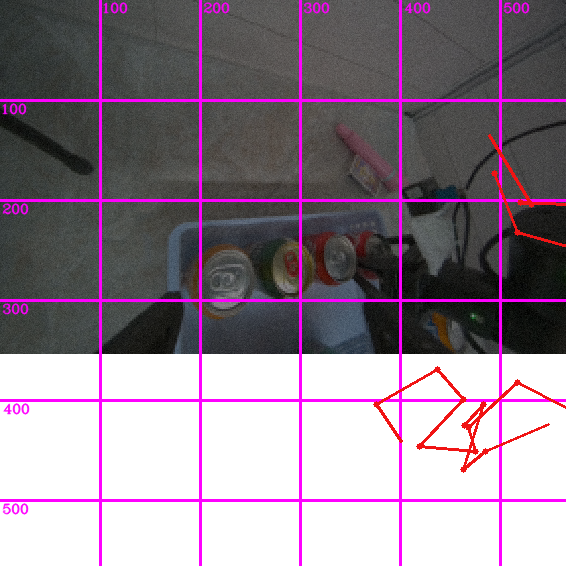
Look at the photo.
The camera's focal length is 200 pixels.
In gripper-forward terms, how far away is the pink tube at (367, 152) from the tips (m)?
0.377 m
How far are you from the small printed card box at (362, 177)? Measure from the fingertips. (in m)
0.410 m
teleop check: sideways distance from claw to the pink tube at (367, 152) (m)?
0.215 m to the right
